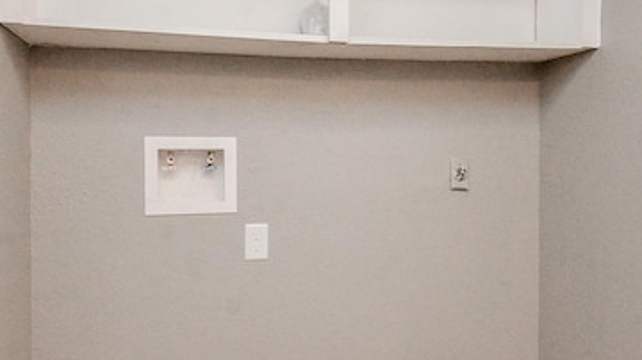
the recessed water supply box at x=189, y=175 span across: 0.27 meters.
